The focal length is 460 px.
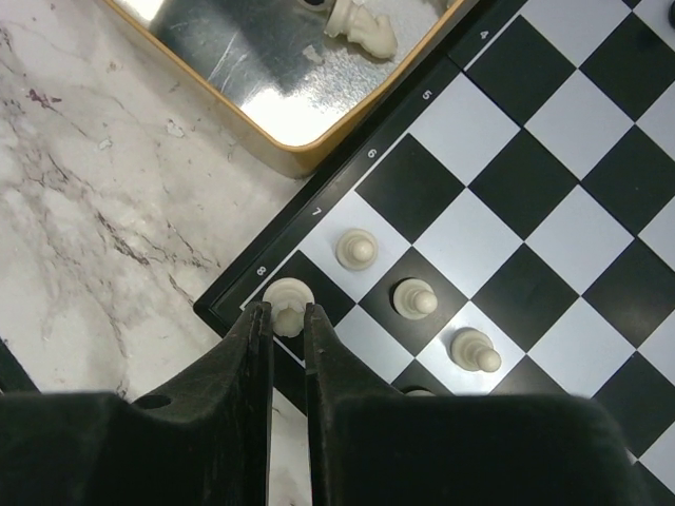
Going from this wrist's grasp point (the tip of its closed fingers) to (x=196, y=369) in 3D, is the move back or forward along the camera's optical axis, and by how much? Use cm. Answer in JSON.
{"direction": "back", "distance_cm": 5.9}

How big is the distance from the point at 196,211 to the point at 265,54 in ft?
0.23

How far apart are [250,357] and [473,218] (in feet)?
0.39

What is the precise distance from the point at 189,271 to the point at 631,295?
0.589 ft

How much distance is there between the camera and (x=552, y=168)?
0.19m

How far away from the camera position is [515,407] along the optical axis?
0.03m

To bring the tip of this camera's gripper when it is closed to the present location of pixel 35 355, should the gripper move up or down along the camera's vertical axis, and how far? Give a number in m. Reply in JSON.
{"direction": "down", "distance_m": 0.024}

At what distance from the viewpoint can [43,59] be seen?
0.606ft

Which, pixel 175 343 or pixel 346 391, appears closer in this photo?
pixel 346 391

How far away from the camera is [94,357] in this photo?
0.617ft

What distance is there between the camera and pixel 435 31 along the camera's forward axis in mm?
148

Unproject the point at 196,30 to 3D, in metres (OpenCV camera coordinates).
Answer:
(-0.059, -0.093, 0.187)

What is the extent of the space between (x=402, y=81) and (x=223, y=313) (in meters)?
0.11

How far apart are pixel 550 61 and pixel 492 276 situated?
8.8 cm

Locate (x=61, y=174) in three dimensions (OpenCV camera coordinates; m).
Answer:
(-0.117, -0.033, 0.186)

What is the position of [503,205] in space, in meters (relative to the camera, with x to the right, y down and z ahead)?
(0.065, -0.019, 0.184)

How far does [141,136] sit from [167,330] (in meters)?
0.08

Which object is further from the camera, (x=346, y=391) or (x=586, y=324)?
(x=586, y=324)

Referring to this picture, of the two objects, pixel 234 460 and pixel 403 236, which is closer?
pixel 234 460

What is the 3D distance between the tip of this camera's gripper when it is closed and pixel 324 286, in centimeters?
3.3

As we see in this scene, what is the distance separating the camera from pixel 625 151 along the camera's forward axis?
188 millimetres

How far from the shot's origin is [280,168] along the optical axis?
0.19m

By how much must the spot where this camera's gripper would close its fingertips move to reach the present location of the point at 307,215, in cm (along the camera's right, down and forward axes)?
(0.4, -3.4, 3.0)

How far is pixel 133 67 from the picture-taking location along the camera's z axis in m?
0.19

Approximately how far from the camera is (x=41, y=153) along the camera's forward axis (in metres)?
0.18
